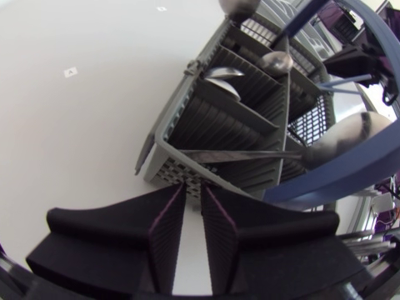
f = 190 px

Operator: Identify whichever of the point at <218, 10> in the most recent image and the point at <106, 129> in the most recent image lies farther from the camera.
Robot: point at <218, 10> in the most recent image
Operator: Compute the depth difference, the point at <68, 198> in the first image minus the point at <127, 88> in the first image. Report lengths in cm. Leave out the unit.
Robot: -6.3
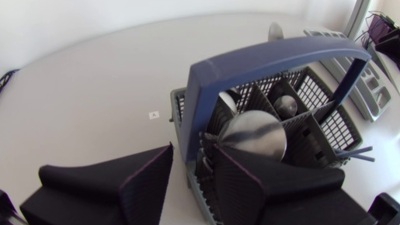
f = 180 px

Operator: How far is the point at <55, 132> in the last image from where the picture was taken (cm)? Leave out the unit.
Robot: 27.2
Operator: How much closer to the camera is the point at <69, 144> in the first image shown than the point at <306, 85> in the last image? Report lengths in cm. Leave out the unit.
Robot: 7.3
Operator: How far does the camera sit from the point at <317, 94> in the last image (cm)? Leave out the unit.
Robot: 23.0
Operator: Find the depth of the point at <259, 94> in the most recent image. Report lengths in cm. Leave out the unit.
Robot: 21.0
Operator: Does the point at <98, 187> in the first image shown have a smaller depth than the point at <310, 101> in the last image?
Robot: Yes.
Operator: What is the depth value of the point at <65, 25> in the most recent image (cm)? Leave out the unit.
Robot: 40.0
